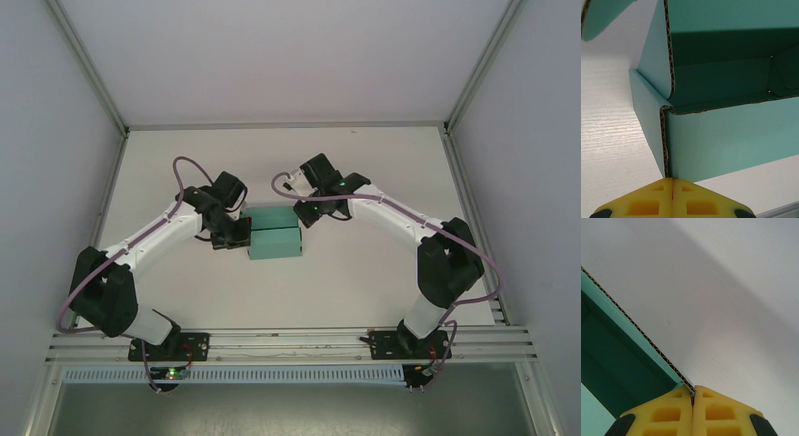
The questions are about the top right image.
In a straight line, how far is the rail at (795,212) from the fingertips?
Approximately 15in.

